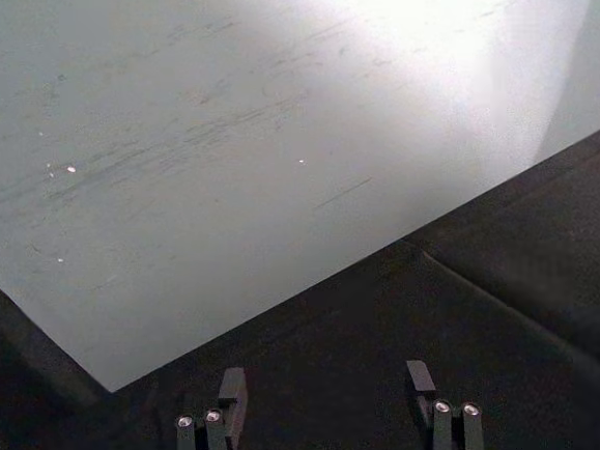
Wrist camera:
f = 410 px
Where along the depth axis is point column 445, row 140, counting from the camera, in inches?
30.2 in
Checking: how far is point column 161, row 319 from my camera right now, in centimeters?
70.7 cm
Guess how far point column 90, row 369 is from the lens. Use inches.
27.5 in
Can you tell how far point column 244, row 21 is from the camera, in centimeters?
59.7 cm
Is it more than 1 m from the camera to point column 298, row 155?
No
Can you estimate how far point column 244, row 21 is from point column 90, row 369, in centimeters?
61.7 cm
